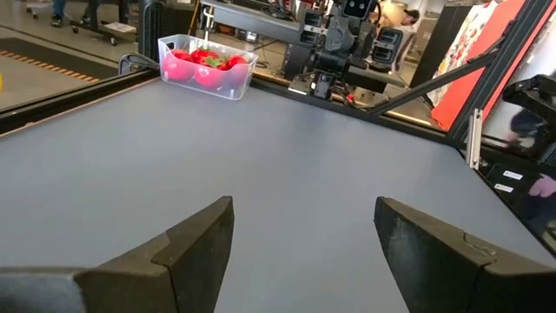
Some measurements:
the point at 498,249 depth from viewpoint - 65 millimeters
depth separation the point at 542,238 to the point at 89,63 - 2524 millimeters
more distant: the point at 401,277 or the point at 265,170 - the point at 265,170
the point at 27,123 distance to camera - 365 millimeters
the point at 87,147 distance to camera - 353 millimeters
